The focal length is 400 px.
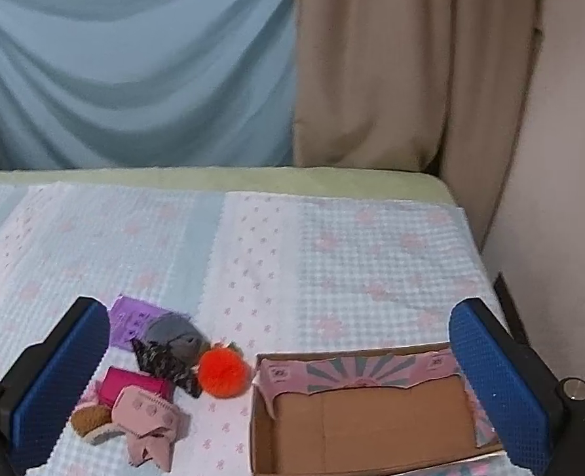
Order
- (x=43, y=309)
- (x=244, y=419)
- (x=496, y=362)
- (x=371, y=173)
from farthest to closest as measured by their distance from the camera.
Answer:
(x=371, y=173)
(x=43, y=309)
(x=244, y=419)
(x=496, y=362)

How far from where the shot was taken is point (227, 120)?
3.776 ft

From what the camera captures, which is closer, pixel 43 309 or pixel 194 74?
pixel 43 309

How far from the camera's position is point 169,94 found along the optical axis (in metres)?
1.090

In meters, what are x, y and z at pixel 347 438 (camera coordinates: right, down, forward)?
(0.077, 0.279, 0.504)

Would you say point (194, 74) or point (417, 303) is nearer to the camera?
point (417, 303)

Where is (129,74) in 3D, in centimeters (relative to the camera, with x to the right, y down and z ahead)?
(-48.1, -47.1, 104.1)

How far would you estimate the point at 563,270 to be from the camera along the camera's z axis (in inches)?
27.61

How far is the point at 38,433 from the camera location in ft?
0.224

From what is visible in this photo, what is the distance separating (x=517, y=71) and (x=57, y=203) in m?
1.163

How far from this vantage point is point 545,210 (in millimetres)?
764

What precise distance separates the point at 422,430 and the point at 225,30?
1.018m

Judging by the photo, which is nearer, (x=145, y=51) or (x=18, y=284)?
(x=18, y=284)

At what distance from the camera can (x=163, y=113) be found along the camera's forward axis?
1.125 meters

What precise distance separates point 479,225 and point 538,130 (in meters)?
0.343

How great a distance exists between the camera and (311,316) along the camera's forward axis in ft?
2.231

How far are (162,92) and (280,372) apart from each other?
900mm

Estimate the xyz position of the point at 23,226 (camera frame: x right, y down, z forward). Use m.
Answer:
(-0.658, -0.009, 0.828)

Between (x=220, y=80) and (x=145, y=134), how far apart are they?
307 mm

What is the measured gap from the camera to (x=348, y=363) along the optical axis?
1.713ft

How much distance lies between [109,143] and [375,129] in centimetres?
83.9

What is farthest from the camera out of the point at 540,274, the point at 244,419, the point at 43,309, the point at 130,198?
the point at 130,198

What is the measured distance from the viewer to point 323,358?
51.4 cm
